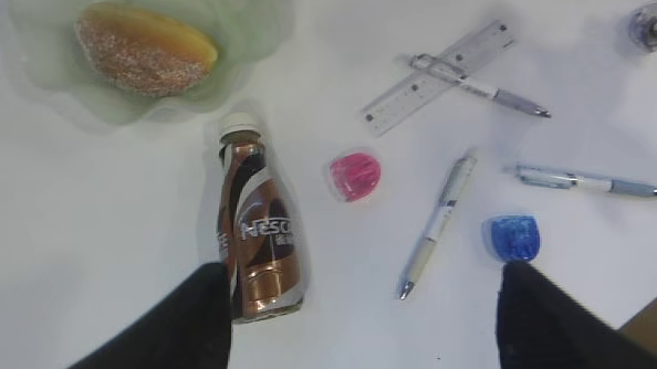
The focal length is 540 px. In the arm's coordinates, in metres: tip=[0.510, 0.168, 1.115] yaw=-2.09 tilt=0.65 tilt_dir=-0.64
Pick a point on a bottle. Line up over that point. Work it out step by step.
Bottle: at (257, 242)
Going straight down, the gripper lands at: (321, 309)
Error right in the image ≈ -0.050 m
Error up in the image ≈ 0.047 m
Image right, in the arm's axes = (cos(yaw), sin(yaw)) = (cos(-2.09), sin(-2.09)) = (-0.496, -0.868)
Image up, in the arm's axes = (-sin(yaw), cos(yaw)) = (0.868, -0.496)
Move = error right × image right + error up × image up = -0.050 × (-0.496, -0.868) + 0.047 × (0.868, -0.496) = (0.066, 0.020) m
Target = tip + move = (0.510, 0.168) + (0.066, 0.020) = (0.576, 0.188) m
Distance to move = √(0.066² + 0.020²) = 0.069 m
Lined up before moving (within 0.02 m)? 0.069 ≥ 0.02, so no
